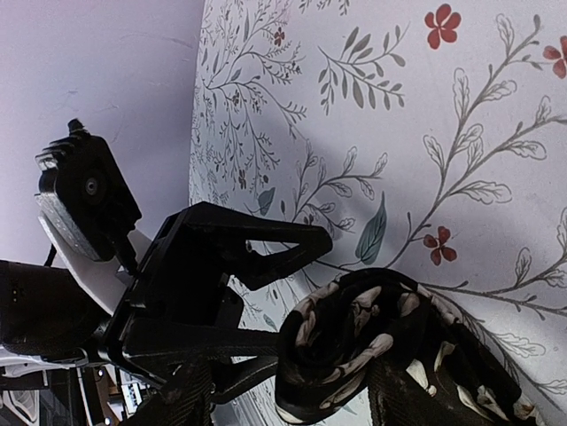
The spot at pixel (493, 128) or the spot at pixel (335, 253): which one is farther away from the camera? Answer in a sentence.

The spot at pixel (335, 253) is farther.

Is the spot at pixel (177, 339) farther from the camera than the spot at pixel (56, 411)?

no

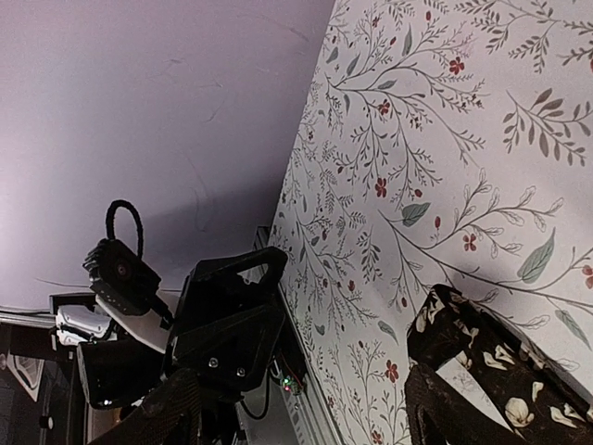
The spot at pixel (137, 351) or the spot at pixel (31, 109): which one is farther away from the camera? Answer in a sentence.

The spot at pixel (31, 109) is farther.

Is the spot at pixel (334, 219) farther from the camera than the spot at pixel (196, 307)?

yes

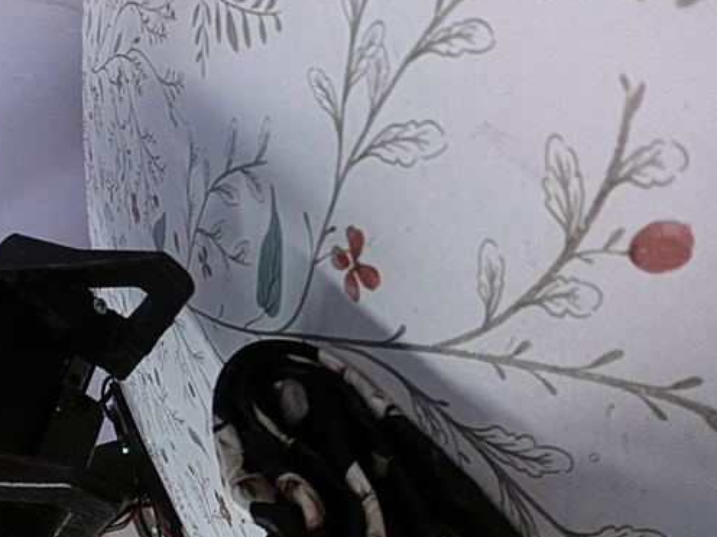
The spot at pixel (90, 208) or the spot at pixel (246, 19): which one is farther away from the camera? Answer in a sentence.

The spot at pixel (90, 208) is farther.

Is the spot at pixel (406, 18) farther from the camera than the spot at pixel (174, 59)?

no

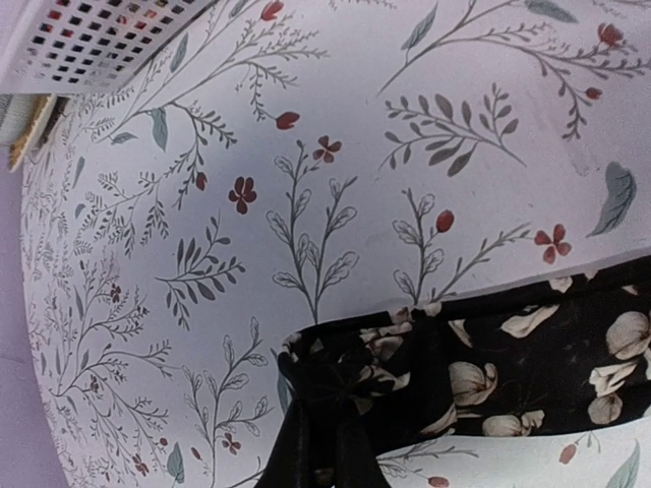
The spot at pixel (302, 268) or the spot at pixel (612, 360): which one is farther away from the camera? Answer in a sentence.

The spot at pixel (302, 268) is farther.

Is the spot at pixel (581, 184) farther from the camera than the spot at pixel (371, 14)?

no

